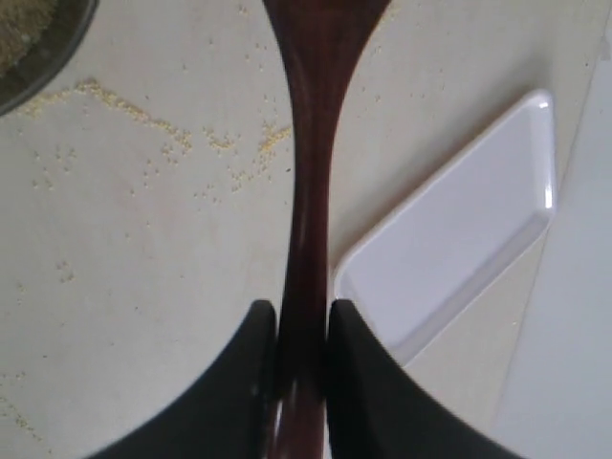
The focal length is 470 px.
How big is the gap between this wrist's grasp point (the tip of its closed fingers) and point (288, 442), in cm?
2.7

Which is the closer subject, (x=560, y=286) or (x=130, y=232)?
(x=130, y=232)

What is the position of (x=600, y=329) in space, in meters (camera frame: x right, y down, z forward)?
(0.345, 0.139, 0.553)

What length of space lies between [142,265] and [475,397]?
564 mm

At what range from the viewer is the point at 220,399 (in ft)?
0.244

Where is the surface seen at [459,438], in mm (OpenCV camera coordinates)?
(21, 31, 64)

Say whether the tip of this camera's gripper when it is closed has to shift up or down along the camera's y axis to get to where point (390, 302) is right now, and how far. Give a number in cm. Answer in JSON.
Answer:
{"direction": "down", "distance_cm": 5.5}

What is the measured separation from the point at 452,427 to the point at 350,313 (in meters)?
0.043

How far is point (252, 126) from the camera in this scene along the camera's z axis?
11.07 inches

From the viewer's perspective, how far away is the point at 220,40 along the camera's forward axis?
248mm

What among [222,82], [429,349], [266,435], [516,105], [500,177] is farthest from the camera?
[429,349]

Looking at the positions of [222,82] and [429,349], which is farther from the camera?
[429,349]

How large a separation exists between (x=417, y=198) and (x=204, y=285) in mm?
185

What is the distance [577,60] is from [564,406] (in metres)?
0.454

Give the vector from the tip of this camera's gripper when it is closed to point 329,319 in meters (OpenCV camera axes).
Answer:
(0.006, -0.007, -0.015)

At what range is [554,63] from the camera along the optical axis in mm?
424

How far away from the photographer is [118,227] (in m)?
0.261

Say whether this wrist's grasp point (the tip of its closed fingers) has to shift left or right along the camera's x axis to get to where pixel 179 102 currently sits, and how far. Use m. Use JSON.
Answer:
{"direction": "left", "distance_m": 0.065}

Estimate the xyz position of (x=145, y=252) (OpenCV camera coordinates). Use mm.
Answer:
(-92, 25, 277)

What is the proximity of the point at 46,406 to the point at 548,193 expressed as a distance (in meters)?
0.491

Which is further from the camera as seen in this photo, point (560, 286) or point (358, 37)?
point (560, 286)

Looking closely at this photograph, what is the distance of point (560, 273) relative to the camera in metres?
0.577

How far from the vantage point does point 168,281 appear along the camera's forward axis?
295 millimetres

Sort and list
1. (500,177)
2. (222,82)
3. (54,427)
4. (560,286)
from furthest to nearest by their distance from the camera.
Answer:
(560,286) → (500,177) → (54,427) → (222,82)

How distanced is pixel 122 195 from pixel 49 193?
3.5cm

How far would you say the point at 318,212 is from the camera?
0.344 ft

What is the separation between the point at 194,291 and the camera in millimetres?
309
